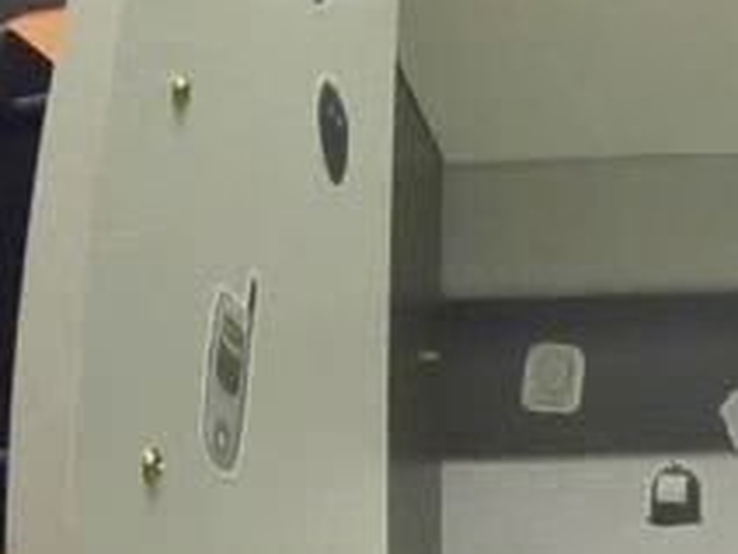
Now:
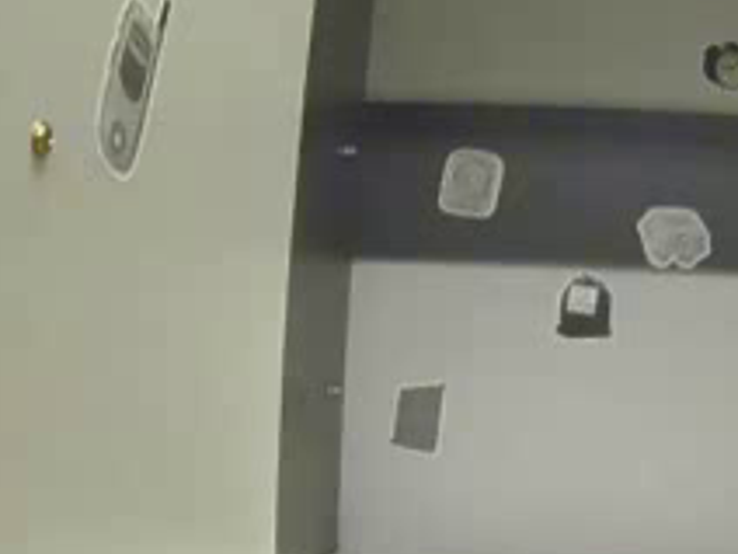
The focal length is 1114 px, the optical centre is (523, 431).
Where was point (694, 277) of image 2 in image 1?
out of view
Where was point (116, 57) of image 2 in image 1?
[212, 356]
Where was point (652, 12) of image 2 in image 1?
[716, 187]
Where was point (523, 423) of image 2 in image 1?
out of view
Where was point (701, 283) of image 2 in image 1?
out of view
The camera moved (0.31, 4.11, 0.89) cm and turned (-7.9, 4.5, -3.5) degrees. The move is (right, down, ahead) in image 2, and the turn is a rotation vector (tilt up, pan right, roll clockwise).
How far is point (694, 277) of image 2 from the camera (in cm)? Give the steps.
In image 1: out of view, so can't triangulate
Depth: about 78.0 cm
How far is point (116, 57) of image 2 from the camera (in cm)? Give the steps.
In image 1: (212, 356)
Lens distortion: too large to triangulate
Depth: about 26.9 cm
